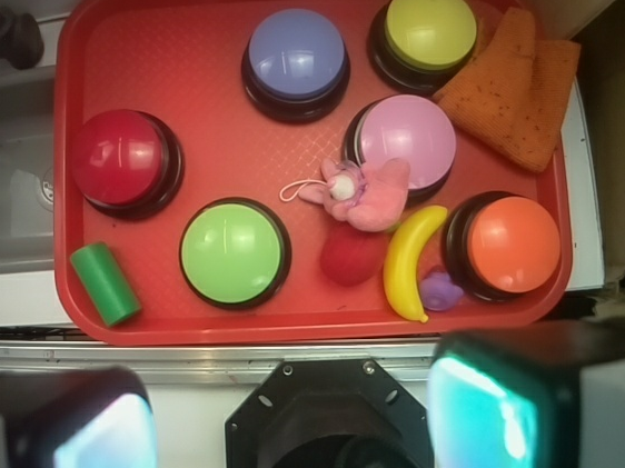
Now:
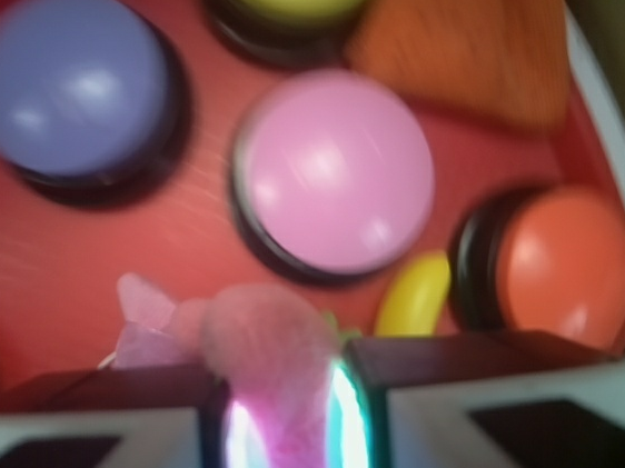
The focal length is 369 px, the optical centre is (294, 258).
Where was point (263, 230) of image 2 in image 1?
[361, 155]
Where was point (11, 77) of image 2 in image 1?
[275, 43]
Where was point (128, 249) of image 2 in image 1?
[285, 148]
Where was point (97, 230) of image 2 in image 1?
[273, 133]
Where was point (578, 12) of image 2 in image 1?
[592, 118]
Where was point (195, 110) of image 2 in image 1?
[345, 93]
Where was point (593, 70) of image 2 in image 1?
[587, 155]
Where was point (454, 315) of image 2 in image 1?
[441, 252]
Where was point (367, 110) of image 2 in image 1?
[432, 119]
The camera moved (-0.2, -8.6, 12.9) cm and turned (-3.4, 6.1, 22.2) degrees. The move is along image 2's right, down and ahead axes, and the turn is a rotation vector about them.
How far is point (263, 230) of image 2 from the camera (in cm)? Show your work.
Match in image 1: (361, 155)
Lens distortion: small
Without the rotation = (361, 155) rotated by (3.4, -6.1, -22.2) degrees = (275, 122)
Shift in y = 122 - 230 = -108 px
Pixels from centre = 122 - 258 = -136 px
Depth = (focal length · move down - pixels from centre · move ahead) / shift = (369 · (-8.6) - (-136) · 12.9) / (-108) = (-3173.4 - (-1754.4)) / (-108) = -1419 / (-108) = 13.1 cm
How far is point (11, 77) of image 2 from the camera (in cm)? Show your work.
Match in image 1: (275, 43)
Lens distortion: too large to triangulate
Estimated depth ≈ 11.9 cm
